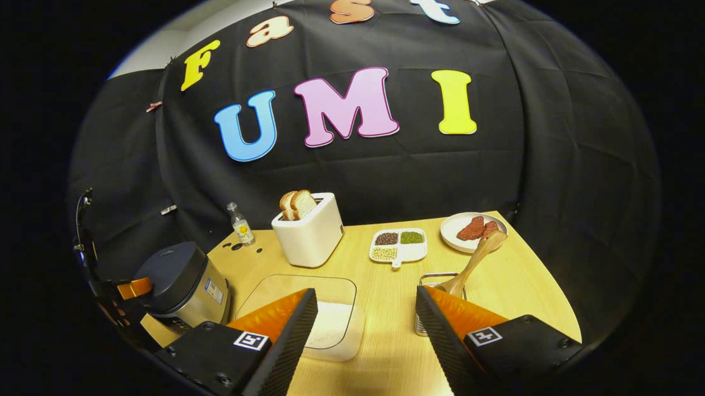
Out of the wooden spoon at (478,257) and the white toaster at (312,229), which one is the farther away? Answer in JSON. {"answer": "white toaster"}
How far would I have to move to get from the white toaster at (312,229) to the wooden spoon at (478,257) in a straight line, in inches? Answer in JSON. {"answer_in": 14.9}
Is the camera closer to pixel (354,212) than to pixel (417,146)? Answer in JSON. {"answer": false}
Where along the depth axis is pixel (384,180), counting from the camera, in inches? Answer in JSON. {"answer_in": 29.6}
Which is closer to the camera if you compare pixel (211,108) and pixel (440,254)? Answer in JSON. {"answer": "pixel (440,254)"}
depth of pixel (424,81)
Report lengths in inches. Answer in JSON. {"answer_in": 23.8}
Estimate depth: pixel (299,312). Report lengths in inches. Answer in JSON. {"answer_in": 3.8}
